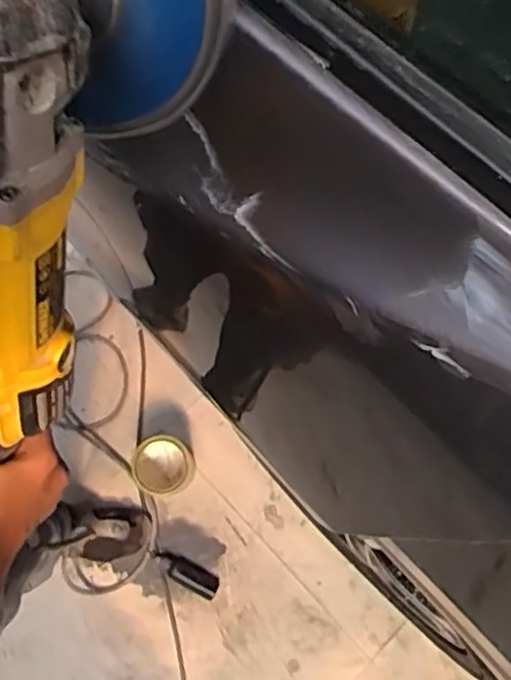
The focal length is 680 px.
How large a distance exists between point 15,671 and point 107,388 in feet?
1.91

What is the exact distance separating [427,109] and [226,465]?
117.0 centimetres

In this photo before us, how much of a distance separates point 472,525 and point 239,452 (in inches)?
39.87

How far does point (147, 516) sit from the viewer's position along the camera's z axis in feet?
4.55

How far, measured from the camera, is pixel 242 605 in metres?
1.37

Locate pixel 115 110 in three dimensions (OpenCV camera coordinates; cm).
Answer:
(-7.8, -12.8, 36.9)

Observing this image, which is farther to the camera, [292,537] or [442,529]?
[292,537]

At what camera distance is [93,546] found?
132.8 centimetres

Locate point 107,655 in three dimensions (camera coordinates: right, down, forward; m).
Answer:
(-0.273, 0.580, 1.285)

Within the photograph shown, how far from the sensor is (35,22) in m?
0.24

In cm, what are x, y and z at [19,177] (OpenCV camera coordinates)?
(-9.8, -6.8, 27.8)

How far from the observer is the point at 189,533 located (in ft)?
4.55

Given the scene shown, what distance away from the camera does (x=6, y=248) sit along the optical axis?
0.29 meters

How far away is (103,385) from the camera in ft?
4.75

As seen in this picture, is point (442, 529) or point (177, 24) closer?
point (177, 24)

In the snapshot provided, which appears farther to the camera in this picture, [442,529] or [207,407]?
[207,407]

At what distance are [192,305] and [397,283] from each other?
5.205 ft

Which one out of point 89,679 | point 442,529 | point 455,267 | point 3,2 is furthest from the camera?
point 89,679

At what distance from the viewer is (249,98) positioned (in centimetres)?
38.9

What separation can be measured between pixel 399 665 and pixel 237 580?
352mm

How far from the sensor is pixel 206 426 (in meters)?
1.42

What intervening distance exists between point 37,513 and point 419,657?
1.12 m

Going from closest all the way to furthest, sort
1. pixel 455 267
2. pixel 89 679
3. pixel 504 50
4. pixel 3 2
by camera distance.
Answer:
pixel 3 2 → pixel 504 50 → pixel 455 267 → pixel 89 679
